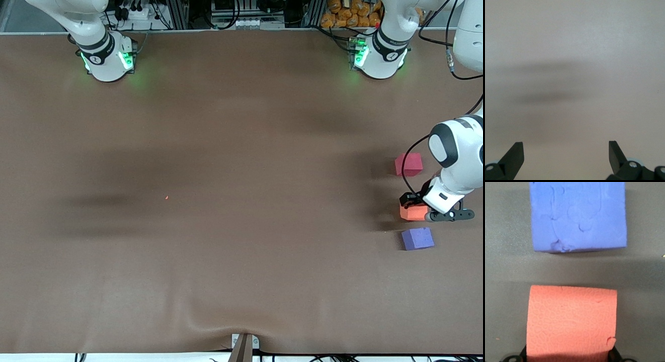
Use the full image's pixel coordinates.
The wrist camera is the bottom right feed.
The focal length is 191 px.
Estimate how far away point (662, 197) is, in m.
0.177
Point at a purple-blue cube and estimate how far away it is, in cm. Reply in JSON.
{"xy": [577, 205], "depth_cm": 12.5}
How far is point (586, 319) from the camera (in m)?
0.122
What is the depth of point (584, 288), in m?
0.130
